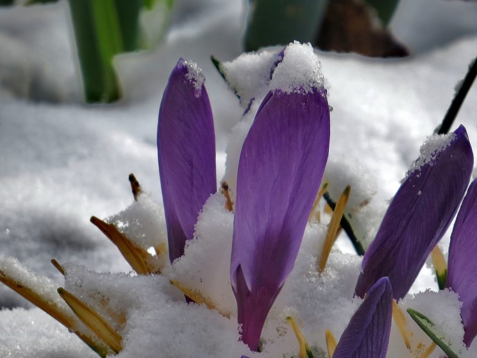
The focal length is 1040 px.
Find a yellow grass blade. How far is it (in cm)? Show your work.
Location: (93, 321)
Endpoints: (58, 287), (123, 348)
Size in pixels = √((123 − 58)² + (348 − 287)²) = 89 px
Real size ≈ 1.3 cm
Depth = focal length × real size ÷ size in pixels = 1040 × 1.3 ÷ 89 = 15.2 cm
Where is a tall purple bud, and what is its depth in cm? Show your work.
Location: (276, 194)
Endpoints: (245, 342), (299, 45)
Size in pixels = √((299 − 245)² + (342 − 45)²) = 302 px
Real size ≈ 4.3 cm
Depth = focal length × real size ÷ size in pixels = 1040 × 4.3 ÷ 302 = 14.8 cm
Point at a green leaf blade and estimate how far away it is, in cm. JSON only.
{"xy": [447, 349], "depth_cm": 15.6}
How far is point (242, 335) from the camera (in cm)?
16.3
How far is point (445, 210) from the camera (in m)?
0.15
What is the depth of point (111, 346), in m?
0.16
